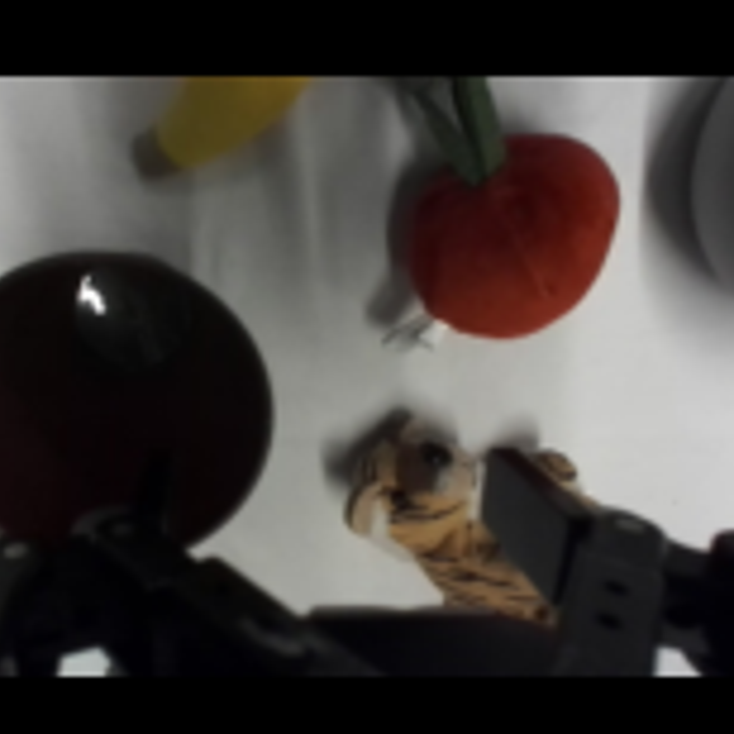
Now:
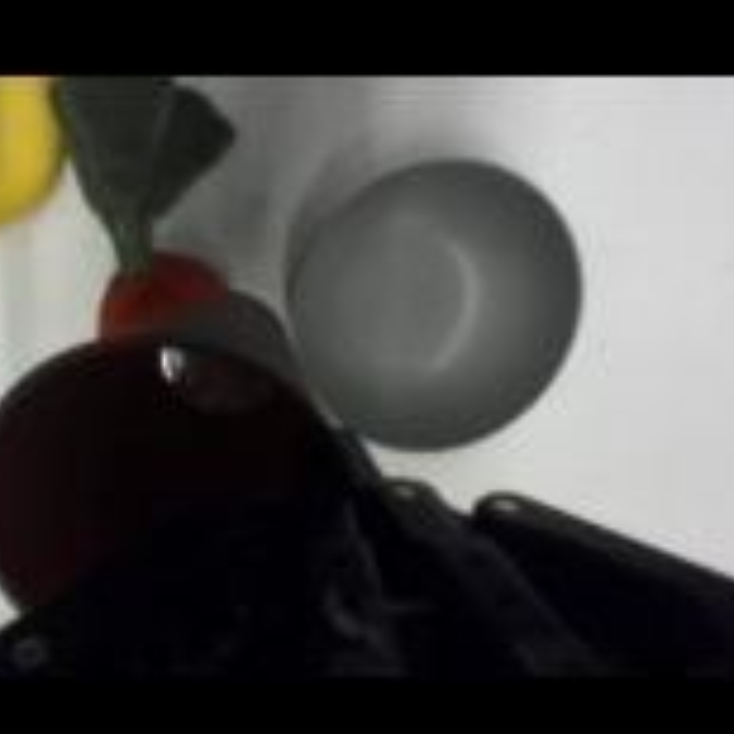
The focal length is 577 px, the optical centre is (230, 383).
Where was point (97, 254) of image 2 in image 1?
[374, 161]
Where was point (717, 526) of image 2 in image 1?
out of view
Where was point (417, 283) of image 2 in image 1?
out of view
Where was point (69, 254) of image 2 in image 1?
[333, 169]
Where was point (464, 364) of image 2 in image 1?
out of view
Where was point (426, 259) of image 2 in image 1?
out of view
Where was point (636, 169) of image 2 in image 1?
out of view
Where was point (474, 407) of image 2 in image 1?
out of view
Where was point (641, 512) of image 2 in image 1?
out of view
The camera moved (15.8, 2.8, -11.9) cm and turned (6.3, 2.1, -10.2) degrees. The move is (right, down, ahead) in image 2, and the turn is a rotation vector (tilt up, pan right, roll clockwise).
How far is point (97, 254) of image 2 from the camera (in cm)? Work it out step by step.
Match in image 1: (374, 161)
Lens distortion: small
Without the rotation = (374, 161) rotated by (-6.3, -2.1, 10.2) degrees = (377, 258)
Disparity in x = 377 - 97 = 280 px
Pixels from centre = 377 - 230 = 147 px
Depth = (focal length * move right - pixels from centre * move ahead) / disparity = (577 * 15.8 - 147 * (-11.9)) / 280 = (9116.6 - (-1749.3)) / 280 = 10865.9 / 280 = 38.8 cm
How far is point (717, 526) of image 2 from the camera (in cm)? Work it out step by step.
Match in image 1: out of view, so can't triangulate
Depth by eye: about 46.2 cm
